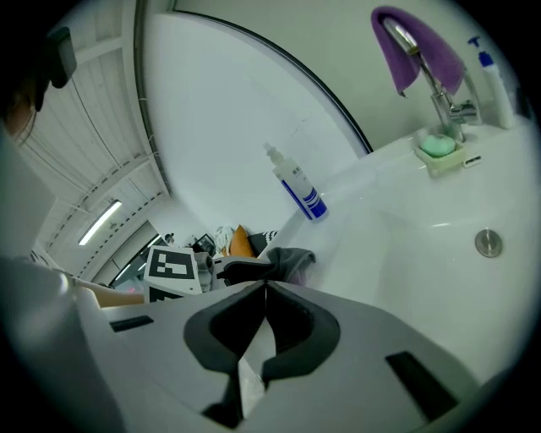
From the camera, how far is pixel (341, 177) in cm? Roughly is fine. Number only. 38
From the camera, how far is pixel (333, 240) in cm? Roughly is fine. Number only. 24
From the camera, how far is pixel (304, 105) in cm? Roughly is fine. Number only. 30
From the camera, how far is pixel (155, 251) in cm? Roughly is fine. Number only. 13
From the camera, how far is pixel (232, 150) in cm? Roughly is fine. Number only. 64
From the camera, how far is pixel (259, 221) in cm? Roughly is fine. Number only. 98
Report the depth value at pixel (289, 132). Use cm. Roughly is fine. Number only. 40
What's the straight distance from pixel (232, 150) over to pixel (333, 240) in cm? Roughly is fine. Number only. 66
